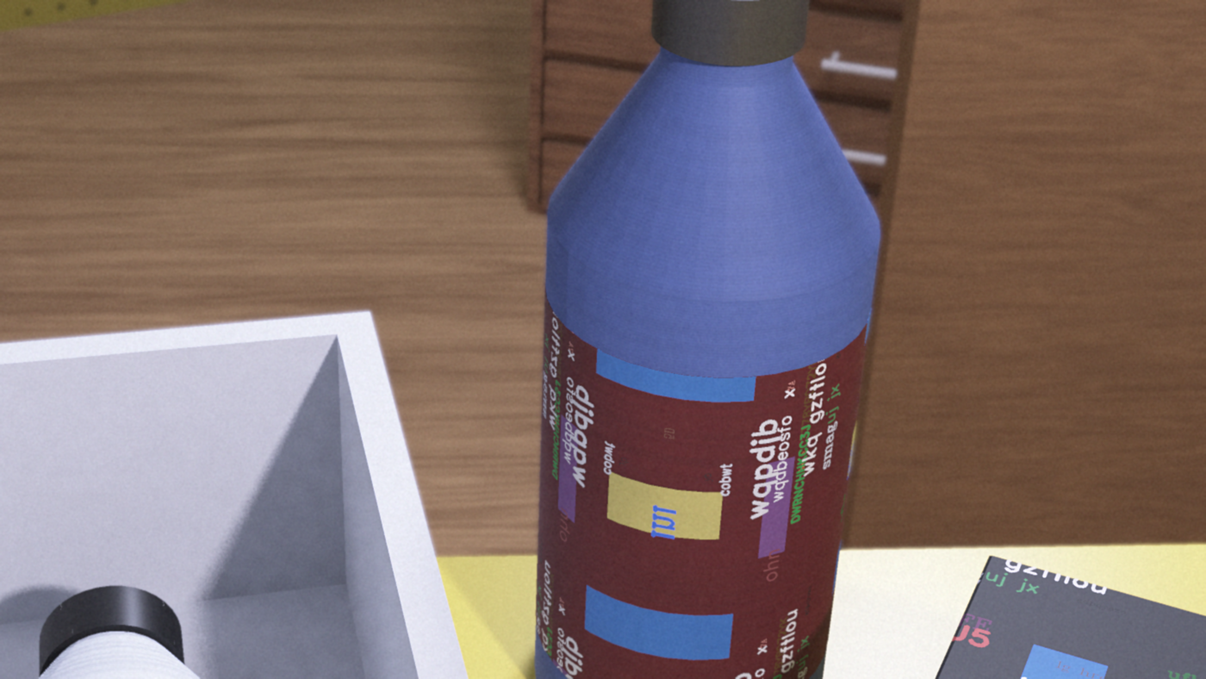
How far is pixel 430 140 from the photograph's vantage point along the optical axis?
8.579 feet

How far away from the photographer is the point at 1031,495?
1816 mm

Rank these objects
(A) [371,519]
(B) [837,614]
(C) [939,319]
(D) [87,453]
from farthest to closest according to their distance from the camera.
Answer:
(C) [939,319] → (B) [837,614] → (D) [87,453] → (A) [371,519]

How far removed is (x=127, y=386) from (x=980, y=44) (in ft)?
4.021

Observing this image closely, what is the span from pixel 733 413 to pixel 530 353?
1792 millimetres

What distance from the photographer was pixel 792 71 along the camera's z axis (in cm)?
38.4

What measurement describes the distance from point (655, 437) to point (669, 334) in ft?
0.080

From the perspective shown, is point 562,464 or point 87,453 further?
point 87,453

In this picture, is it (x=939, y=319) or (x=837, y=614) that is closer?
(x=837, y=614)

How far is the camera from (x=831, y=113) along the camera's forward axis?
7.431 feet

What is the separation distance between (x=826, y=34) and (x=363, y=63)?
842mm

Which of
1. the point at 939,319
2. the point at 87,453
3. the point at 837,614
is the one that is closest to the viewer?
the point at 87,453

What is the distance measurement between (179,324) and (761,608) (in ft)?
6.082

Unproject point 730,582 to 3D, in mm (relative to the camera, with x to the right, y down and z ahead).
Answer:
(27, 50, 412)

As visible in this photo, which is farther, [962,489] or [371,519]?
[962,489]

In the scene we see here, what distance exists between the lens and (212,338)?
0.444 meters

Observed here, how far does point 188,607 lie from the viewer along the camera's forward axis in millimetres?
476

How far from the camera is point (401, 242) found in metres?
2.379

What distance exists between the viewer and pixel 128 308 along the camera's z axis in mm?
2225

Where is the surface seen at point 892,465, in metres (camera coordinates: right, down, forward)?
(0.261, 0.114, 1.786)

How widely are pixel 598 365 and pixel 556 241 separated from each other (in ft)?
0.085

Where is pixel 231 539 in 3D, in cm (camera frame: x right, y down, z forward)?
(-8.8, 4.8, 47.0)

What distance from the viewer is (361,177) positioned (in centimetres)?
251.7
